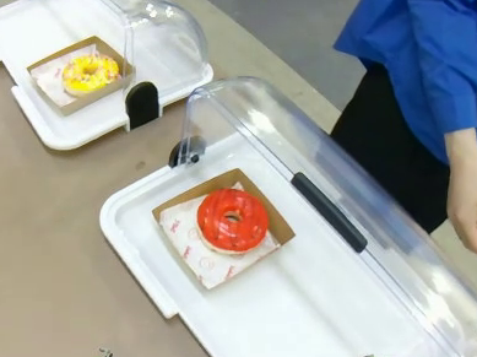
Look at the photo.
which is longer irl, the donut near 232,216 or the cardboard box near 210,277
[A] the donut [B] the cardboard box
[B]

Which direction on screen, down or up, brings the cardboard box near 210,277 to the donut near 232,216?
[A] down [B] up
[B]

